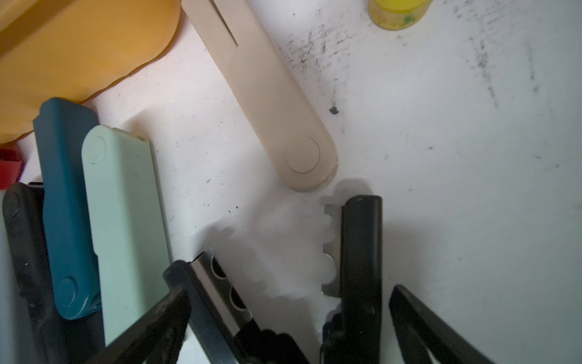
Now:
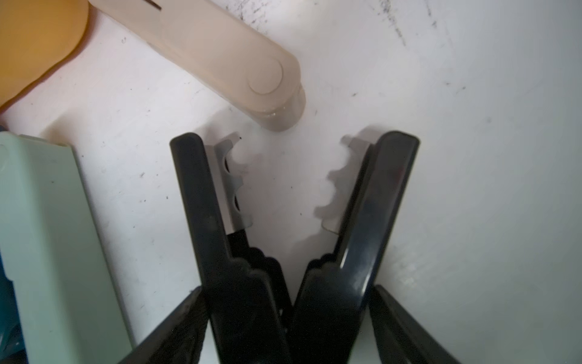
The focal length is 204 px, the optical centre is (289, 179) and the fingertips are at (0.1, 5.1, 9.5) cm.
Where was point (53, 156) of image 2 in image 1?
[137, 151]
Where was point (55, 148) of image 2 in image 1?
[138, 143]
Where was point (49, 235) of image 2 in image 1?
[131, 224]
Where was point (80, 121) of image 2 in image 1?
[159, 119]
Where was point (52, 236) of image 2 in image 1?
[134, 225]
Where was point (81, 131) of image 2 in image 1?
[159, 128]
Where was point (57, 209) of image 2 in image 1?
[137, 201]
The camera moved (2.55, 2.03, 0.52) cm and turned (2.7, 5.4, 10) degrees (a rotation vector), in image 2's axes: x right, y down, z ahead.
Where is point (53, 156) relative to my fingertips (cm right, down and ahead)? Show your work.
Match in image 1: (137, 151)
Lens distortion: small
Without the rotation = (137, 151) rotated by (-2.7, -5.4, -10) degrees = (103, 189)
Disparity in x = 103 − 53 = 50 px
Pixels from centre = 103 − 289 = -186 px
Depth = (focal length × move right − pixels from centre × move ahead) / disparity = (204 × 2.55 − (-186) × 0.52) / 50 = (520.2 − (-96.72)) / 50 = 616.92 / 50 = 12.3 cm
Right of the camera = (x − centre x) × depth / focal length = (53 − 289) × 12.3 / 204 = -14.2 cm
Down from the camera = (y − centre y) × depth / focal length = (156 − 179) × 12.3 / 204 = -1.4 cm
From the fingertips = (right, down, depth) − fingertips = (-14.2, -1.4, 12.3) − (0.1, 5.1, 9.5) = (-14.3, -6.5, 2.8) cm
Between the fingers? no
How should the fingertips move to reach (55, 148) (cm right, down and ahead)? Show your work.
Match in image 1: (138, 143)
Lens distortion: small
Without the rotation = (138, 143) rotated by (-2.7, -5.4, -10) degrees = (103, 181)
Disparity in x = 103 − 55 = 48 px
Pixels from centre = 103 − 289 = -186 px
Depth = (focal length × move right − pixels from centre × move ahead) / disparity = (204 × 2.55 − (-186) × 0.52) / 48 = (520.2 − (-96.72)) / 48 = 616.92 / 48 = 12.9 cm
Right of the camera = (x − centre x) × depth / focal length = (55 − 289) × 12.9 / 204 = -14.8 cm
Down from the camera = (y − centre y) × depth / focal length = (148 − 179) × 12.9 / 204 = -2.0 cm
From the fingertips = (right, down, depth) − fingertips = (-14.8, -2.0, 12.9) − (0.1, 5.1, 9.5) = (-14.9, -7.1, 3.4) cm
Between the fingers? no
